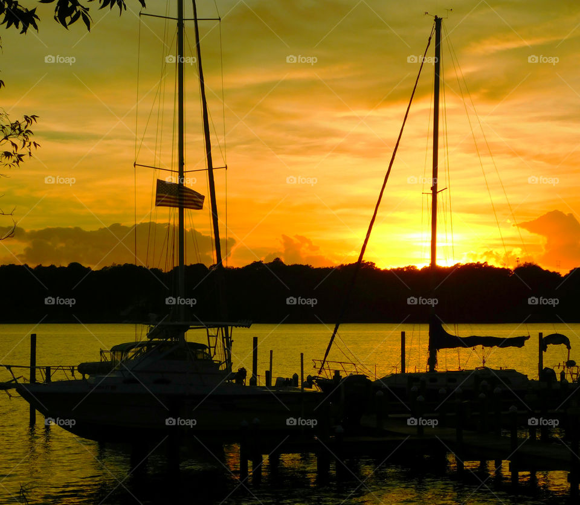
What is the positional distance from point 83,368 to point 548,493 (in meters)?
27.3

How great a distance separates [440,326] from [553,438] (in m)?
8.11

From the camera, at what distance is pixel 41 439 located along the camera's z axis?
35594mm

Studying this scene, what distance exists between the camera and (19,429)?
3903 cm

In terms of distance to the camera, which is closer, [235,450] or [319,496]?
[319,496]

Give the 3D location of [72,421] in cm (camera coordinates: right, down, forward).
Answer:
(-793, 617, 2697)

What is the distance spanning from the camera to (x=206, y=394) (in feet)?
87.5

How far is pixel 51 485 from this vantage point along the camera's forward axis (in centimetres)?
2580

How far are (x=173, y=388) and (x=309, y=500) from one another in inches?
259

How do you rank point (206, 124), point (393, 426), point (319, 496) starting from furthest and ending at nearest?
point (206, 124), point (393, 426), point (319, 496)

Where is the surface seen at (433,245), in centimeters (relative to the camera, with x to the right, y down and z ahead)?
(708, -34, 3653)

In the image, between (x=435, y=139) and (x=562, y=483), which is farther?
(x=435, y=139)

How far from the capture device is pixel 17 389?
28.4 m

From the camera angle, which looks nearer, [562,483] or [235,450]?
[562,483]

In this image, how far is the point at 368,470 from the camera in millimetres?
27203

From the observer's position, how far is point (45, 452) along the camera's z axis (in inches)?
1266

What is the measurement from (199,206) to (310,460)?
36.1ft

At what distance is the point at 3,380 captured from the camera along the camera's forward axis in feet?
216

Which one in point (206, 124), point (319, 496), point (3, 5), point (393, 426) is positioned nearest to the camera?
point (3, 5)

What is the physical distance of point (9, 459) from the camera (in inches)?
1204

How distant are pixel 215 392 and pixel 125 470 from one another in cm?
479

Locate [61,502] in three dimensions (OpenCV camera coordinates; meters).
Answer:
(-7.23, 7.92, 23.42)

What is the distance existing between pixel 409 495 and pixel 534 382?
17165 mm
